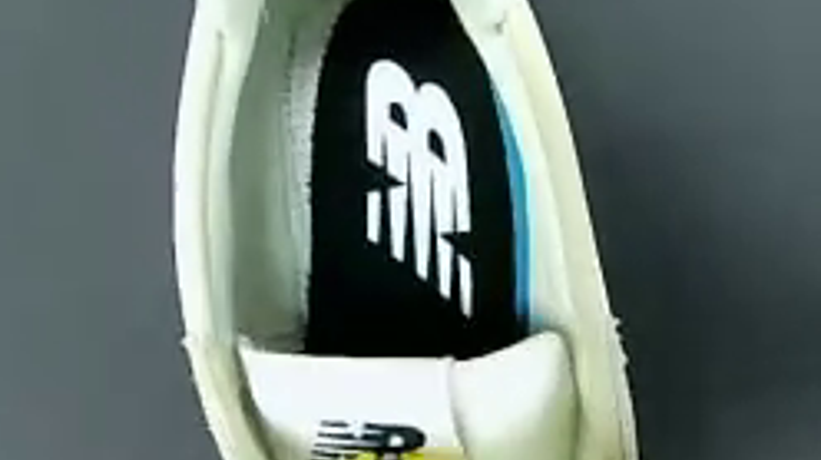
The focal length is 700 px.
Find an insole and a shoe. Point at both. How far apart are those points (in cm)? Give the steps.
Insole: at (405, 167), depth ≈ 13.9 cm
Shoe: at (385, 239), depth ≈ 14.4 cm
Offset in the image plane ≈ 1.5 cm
Depth offset = 14.4 − 13.9 = 0.5 cm
Total distance = √(offset in the image plane² + depth offset²) = √(1.5² + 0.5²) = 1.6 cm
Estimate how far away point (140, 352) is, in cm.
20.5
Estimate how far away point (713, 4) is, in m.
0.205
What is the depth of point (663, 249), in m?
0.205
